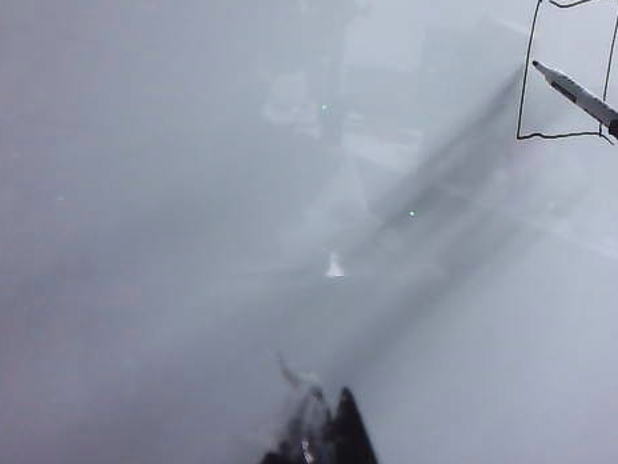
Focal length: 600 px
**Question:** Lateral offset, tool tip to the whiteboard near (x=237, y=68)? [cm] Roughly is fine. Return JSON. Count right as positive.
**Answer:** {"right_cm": -10}

**Question:** How far is the whiteboard beyond where the jaws currently end, along the gripper axis? [cm] Roughly is fine. Return JSON.
**Answer:** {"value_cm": 35}

